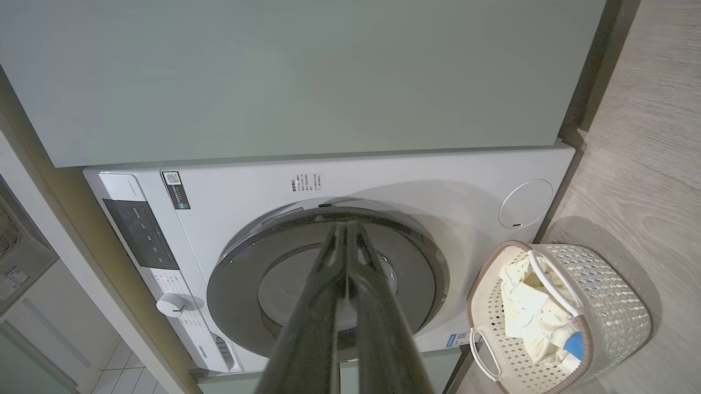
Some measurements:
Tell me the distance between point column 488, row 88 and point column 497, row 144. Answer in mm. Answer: roughly 94 mm
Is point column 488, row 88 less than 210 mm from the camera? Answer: no
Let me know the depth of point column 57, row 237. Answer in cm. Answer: It's about 40.3 cm away.
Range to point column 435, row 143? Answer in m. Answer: About 0.411 m.
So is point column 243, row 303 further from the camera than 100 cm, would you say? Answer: no
